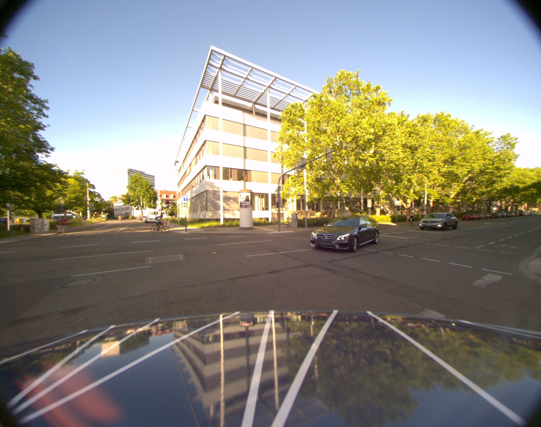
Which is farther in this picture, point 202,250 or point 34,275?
point 202,250

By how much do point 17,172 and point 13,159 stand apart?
4.66 feet

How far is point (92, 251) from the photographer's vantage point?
360 inches

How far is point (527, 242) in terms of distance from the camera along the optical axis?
1128 centimetres

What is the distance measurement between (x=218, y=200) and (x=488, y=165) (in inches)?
1966

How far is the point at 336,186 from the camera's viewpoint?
24.1 meters

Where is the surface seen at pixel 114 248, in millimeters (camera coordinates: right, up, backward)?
(-8164, -1709, -9872)

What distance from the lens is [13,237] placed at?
15907 millimetres

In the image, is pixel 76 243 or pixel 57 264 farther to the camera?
pixel 76 243

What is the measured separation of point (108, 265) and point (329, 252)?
327 inches

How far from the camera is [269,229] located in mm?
20452

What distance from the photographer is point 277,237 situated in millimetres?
14063

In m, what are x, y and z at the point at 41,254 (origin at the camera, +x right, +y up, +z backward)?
(-10.57, -1.77, -8.74)

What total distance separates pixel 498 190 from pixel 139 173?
386 ft

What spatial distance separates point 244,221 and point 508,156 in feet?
160

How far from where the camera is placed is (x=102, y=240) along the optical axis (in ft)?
44.7

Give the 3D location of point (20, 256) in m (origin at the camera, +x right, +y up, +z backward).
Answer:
(-11.01, -1.79, -8.34)

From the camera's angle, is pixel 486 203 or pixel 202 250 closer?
pixel 202 250

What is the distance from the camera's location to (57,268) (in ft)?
20.7

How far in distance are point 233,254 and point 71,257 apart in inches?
265

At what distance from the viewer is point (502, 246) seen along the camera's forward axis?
385 inches

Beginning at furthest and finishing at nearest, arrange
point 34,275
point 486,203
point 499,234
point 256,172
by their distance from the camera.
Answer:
point 486,203 > point 256,172 > point 499,234 > point 34,275

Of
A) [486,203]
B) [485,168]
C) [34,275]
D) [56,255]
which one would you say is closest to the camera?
[34,275]
